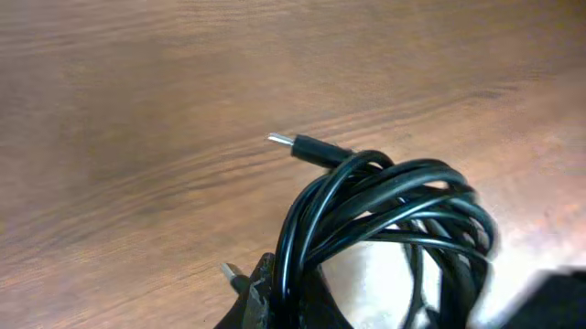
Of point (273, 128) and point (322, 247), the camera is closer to point (322, 247).
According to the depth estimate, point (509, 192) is 0.396 meters from the camera.
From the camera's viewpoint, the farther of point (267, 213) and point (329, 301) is point (267, 213).
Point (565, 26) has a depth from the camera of 0.503 meters.
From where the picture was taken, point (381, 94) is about 0.364 meters away.
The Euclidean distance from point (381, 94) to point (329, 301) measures 0.335 meters.
